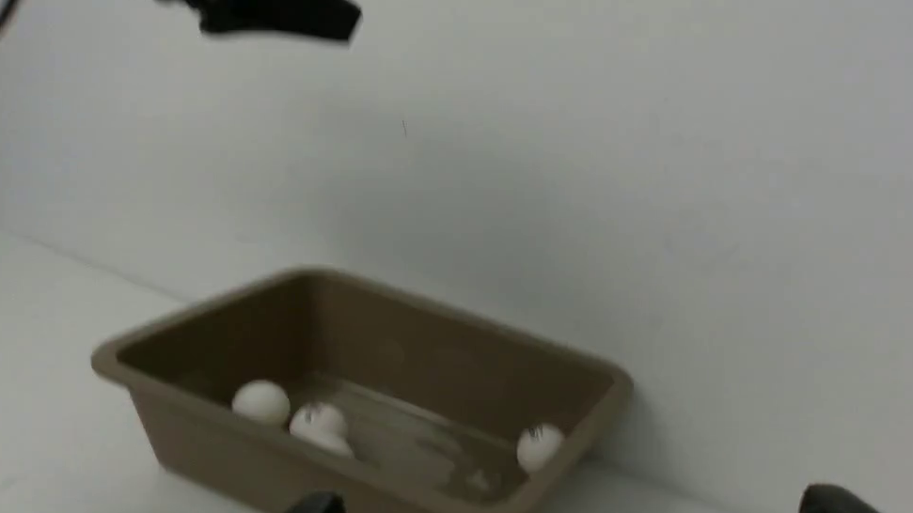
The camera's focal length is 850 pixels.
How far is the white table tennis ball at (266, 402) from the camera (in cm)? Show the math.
Physical size ≈ 3.9 cm
Edges: (238, 391), (288, 411)
Apparent size = √((288 − 238)² + (411 − 391)²) = 54 px
Depth = focal length × physical size / apparent size = 850 × 3.9 / 54 = 61.4 cm
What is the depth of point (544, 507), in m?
0.611
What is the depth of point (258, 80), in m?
0.684
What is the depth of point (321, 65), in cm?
65.6
